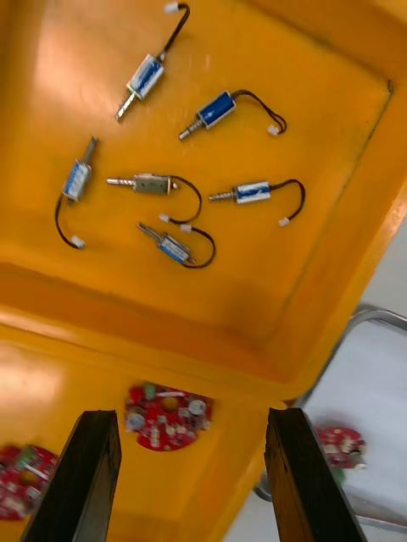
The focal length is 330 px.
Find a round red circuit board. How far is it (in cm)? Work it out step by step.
Pixel: (158, 418)
Edge pixels: (126, 412), (208, 427)
Size in the image = sqrt((208 - 126)^2 + (427 - 412)^2) = 83 px
True size: about 9.0 cm
Depth = focal length * true size / size in the image = 330 * 9.0 / 83 = 35.8 cm
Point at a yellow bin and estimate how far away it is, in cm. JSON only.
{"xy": [267, 313], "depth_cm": 34.0}
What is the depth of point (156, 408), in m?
0.348
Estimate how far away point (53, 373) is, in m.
0.330
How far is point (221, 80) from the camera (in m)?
0.271
